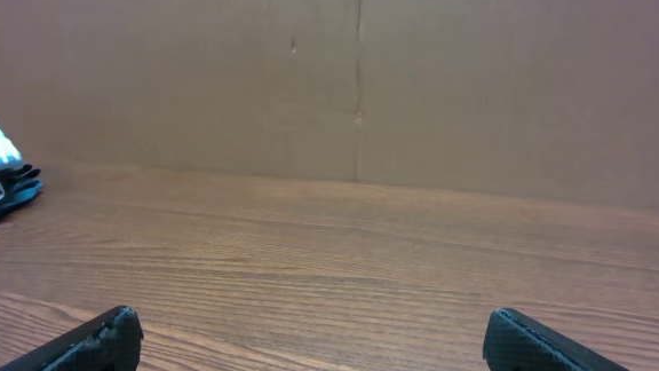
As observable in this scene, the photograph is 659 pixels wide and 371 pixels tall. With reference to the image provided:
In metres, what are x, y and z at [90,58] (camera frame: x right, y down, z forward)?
(-0.432, -0.229, 0.650)

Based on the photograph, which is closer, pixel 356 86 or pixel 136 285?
pixel 136 285

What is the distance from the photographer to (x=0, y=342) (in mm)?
321

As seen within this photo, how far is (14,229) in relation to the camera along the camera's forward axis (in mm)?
505

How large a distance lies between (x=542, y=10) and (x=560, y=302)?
35.8 centimetres

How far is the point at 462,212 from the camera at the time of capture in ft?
1.78

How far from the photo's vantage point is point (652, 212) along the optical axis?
53.8cm

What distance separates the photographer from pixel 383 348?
1.051 feet

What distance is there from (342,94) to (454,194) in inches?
9.36

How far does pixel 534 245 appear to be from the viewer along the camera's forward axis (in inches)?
18.29

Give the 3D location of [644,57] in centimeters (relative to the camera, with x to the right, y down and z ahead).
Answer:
(39.4, -16.0, 48.3)

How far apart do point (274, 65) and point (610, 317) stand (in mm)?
524

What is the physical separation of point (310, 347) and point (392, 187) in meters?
0.36

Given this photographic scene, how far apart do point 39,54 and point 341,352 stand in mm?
765

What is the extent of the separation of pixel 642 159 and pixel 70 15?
92.5 cm

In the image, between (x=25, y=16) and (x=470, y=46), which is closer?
(x=470, y=46)

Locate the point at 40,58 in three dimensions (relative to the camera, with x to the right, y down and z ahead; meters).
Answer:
(-0.546, -0.239, 0.673)

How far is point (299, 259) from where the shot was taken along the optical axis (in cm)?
44.1

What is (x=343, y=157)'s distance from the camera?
24.79 inches

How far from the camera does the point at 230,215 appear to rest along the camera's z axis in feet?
1.78

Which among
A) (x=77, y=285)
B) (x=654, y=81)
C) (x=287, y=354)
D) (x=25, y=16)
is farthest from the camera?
(x=25, y=16)

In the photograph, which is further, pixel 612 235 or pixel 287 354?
pixel 612 235

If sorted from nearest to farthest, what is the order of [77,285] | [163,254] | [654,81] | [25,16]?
[77,285] → [163,254] → [654,81] → [25,16]
